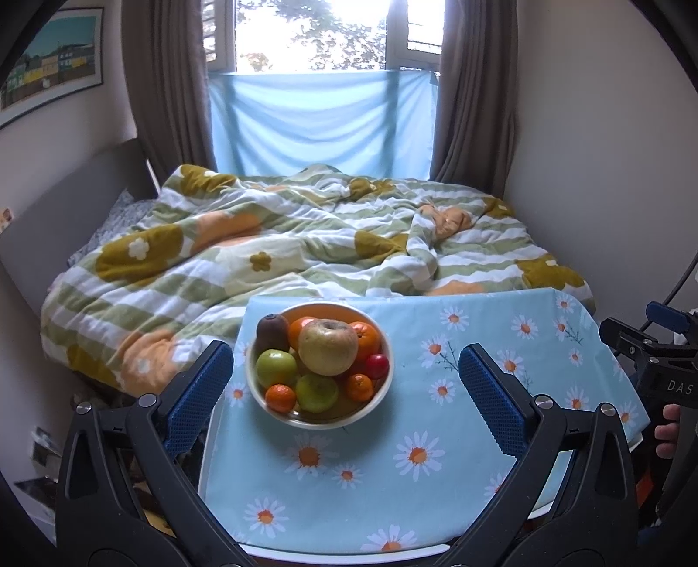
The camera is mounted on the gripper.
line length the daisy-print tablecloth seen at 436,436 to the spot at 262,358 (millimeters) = 249
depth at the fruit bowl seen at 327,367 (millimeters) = 283
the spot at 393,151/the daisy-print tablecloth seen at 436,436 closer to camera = daisy-print tablecloth seen at 436,436
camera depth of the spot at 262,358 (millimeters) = 317
